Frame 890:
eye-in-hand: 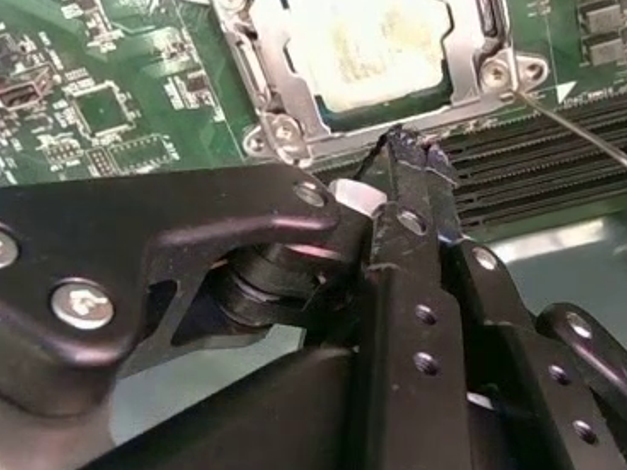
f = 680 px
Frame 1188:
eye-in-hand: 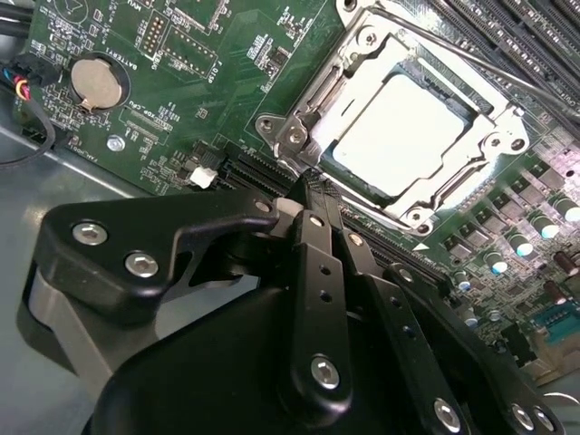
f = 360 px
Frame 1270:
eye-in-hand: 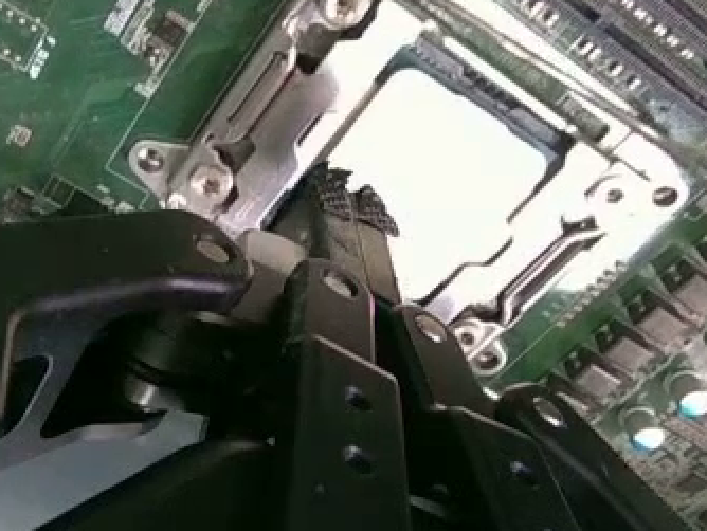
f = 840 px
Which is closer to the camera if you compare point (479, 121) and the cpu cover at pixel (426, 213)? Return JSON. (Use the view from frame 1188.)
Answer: {"estimate": "point (479, 121)"}
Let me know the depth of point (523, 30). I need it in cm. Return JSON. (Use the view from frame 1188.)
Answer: {"estimate_cm": 12.8}
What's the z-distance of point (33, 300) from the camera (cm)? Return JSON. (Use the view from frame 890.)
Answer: {"estimate_cm": 6.9}
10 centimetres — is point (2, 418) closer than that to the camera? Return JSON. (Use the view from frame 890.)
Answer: {"estimate": true}
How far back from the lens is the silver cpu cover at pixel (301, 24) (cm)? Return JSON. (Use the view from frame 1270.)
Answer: {"estimate_cm": 15.6}
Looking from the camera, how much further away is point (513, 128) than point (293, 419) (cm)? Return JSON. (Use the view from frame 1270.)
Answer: {"estimate_cm": 8.4}
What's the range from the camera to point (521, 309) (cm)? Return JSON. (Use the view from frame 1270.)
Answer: {"estimate_cm": 19.4}
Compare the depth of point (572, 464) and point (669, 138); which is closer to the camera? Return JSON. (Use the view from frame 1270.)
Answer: {"estimate": "point (572, 464)"}
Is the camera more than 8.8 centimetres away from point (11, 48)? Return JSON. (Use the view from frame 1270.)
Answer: {"estimate": true}
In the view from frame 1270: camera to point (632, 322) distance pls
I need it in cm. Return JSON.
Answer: {"estimate_cm": 19.8}
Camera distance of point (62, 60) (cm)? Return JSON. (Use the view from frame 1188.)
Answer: {"estimate_cm": 14.4}
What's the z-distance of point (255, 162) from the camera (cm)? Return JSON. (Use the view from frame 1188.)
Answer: {"estimate_cm": 16.3}
